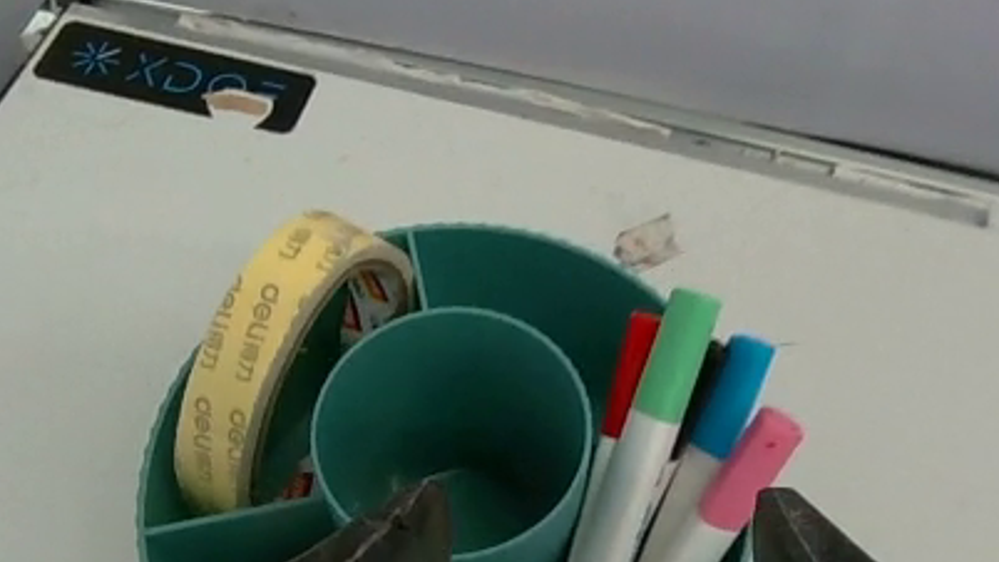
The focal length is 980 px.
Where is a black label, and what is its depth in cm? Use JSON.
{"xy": [90, 58], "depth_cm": 40.6}
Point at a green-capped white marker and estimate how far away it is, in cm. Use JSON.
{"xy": [610, 530], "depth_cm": 23.4}
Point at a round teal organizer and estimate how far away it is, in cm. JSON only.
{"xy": [528, 277], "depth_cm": 28.3}
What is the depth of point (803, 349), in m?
0.380
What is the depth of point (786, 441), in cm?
22.4
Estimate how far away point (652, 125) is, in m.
0.442
